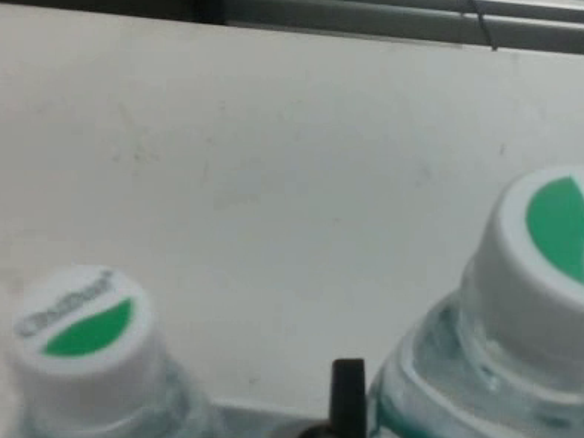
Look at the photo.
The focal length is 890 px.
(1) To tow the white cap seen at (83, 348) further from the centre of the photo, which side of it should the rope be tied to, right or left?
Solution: left
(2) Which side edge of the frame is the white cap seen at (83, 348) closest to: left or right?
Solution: left
